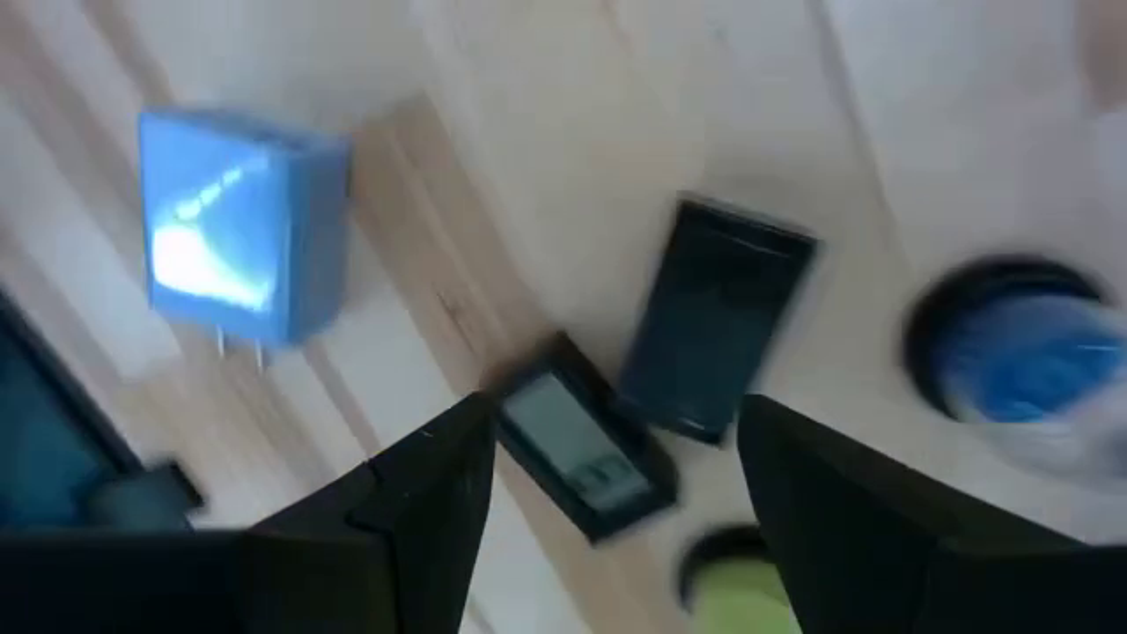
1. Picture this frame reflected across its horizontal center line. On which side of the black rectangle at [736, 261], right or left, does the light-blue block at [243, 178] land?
left
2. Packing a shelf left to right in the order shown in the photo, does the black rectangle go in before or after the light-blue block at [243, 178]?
after
